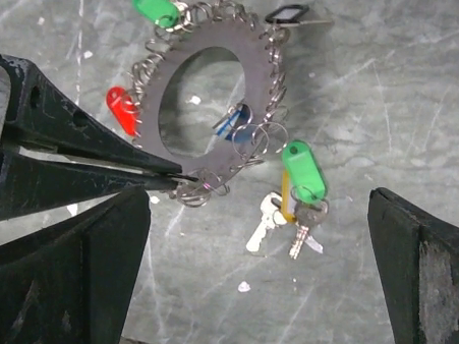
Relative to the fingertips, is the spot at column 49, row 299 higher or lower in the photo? Lower
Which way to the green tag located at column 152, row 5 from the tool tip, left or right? Left
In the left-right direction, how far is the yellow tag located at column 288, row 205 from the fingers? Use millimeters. Right: 14 millimetres
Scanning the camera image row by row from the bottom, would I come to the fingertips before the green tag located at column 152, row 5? Yes
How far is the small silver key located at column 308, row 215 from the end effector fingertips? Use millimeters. 165 millimetres
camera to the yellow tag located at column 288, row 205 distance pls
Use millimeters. 312 millimetres
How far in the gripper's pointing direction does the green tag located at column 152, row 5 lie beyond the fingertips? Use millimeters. 210 millimetres
